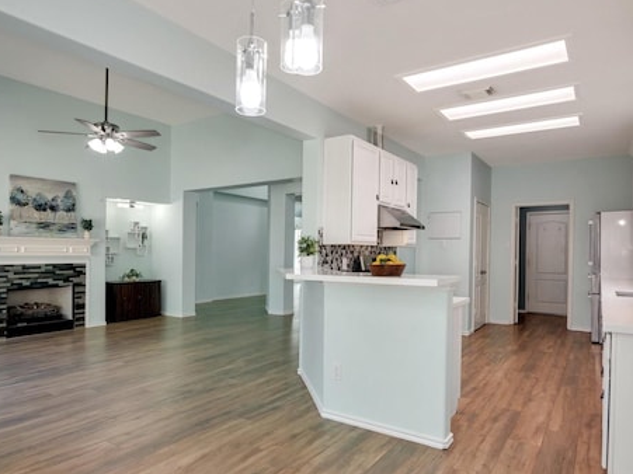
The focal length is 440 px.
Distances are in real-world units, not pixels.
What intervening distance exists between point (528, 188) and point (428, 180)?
6.14ft

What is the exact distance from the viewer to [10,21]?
7.58 ft

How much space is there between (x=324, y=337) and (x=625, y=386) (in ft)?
6.29

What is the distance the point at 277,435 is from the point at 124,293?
549 cm

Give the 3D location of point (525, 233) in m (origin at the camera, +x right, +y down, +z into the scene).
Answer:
(4.42, -0.06, 9.21)

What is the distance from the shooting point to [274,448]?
9.06 ft

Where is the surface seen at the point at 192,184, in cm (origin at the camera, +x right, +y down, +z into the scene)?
(-219, -92, 780)

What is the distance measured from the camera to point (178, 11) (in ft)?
9.77

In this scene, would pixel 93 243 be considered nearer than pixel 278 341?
No

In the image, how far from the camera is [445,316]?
2.77 metres

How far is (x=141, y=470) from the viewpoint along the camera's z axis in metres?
2.47

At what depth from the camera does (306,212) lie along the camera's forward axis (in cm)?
462

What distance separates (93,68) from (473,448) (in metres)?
5.68

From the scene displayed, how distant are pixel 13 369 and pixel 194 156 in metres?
4.40

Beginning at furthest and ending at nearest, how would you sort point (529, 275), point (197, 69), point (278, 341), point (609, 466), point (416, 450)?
point (529, 275)
point (278, 341)
point (197, 69)
point (416, 450)
point (609, 466)

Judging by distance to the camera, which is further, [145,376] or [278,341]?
[278,341]

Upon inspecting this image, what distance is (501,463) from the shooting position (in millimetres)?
2598

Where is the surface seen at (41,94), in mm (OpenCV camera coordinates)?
(-3949, -2030, 6402)

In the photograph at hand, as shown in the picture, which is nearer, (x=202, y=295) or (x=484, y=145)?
(x=484, y=145)

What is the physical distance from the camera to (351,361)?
319 centimetres

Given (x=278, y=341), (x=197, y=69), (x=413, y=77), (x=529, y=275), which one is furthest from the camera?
(x=529, y=275)

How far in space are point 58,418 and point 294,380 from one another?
1.98 metres

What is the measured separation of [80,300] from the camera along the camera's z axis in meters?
6.87
